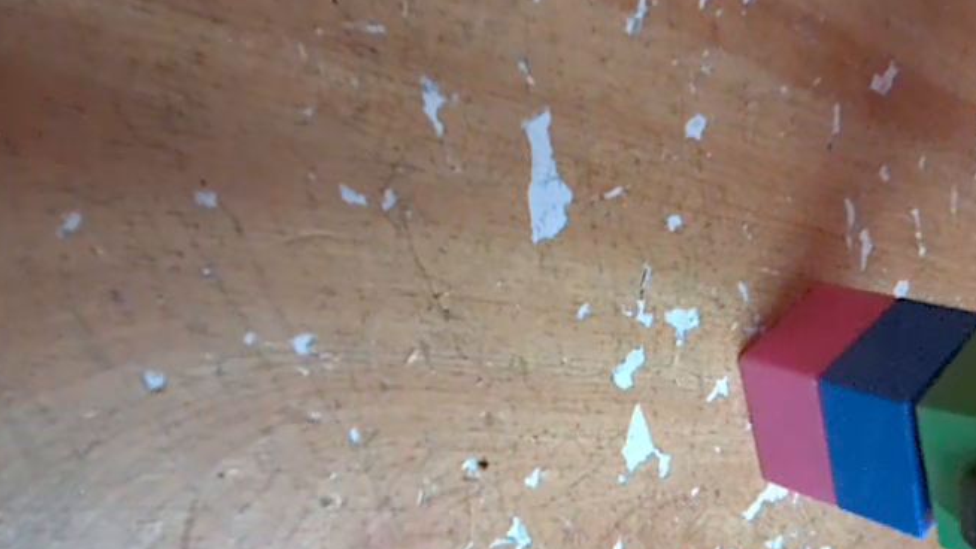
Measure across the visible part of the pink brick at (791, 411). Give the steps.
Physical size ≈ 4.1 cm
Edges: (771, 482), (828, 286)
Size in the image = √((828 - 771)² + (482 - 286)²) = 204 px
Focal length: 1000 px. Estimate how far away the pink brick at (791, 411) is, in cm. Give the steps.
Distance from the camera = focal length · physical size / size in the image = 1000 · 4.1 / 204 = 20.1 cm
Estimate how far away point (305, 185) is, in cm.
13.6
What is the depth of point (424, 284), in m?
0.152
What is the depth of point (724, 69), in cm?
18.9
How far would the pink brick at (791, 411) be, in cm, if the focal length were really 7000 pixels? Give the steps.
Distance from the camera = focal length · physical size / size in the image = 7000 · 4.1 / 204 = 140.7 cm
